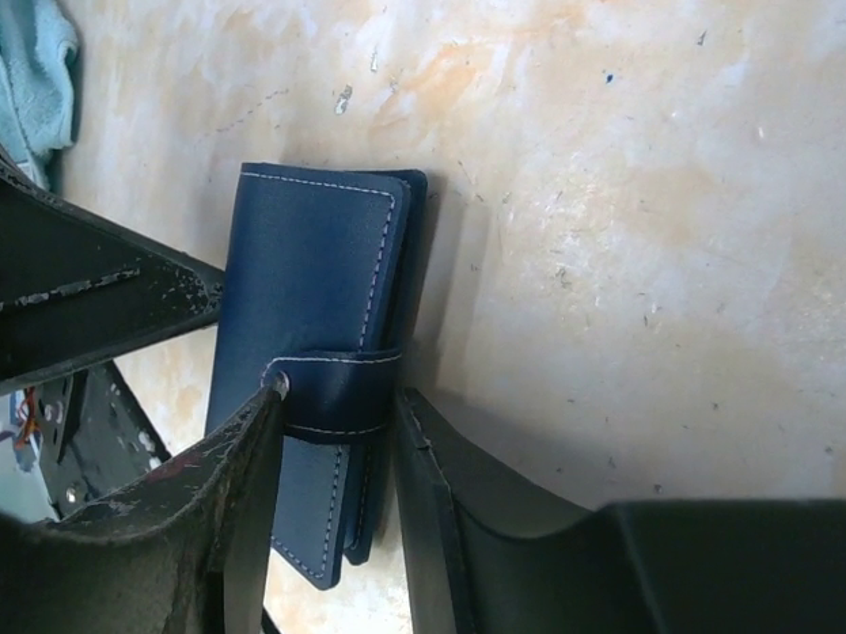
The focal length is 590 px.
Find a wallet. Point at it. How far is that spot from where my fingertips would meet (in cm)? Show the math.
Where the fingertips would meet: at (340, 397), depth ≈ 14.9 cm
Wallet: at (321, 278), depth ≈ 14.6 cm
Forward = object depth − fingertip depth = 14.6 − 14.9 = -0.3 cm
Right of the fingertips ≈ -0.5 cm
Down from the fingertips ≈ -3.0 cm
Total distance = √(forward² + right² + down²) = √((-0.3)² + (-0.5)² + (-3.0)²) = 3.1 cm
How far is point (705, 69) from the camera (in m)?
0.102
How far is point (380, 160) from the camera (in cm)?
16.3
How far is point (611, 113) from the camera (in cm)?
11.4
